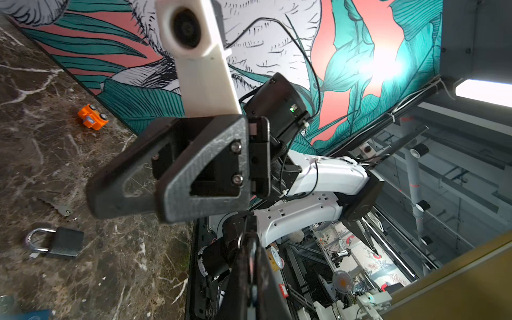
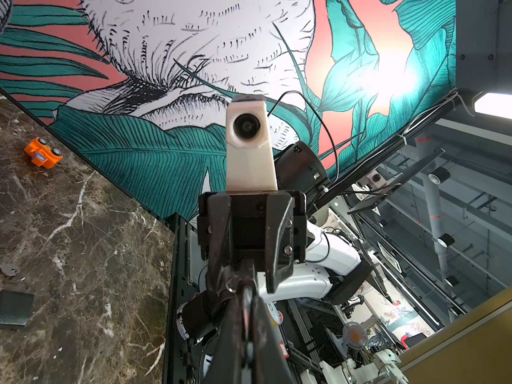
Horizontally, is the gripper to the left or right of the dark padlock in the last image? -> right
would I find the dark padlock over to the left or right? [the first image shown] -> left
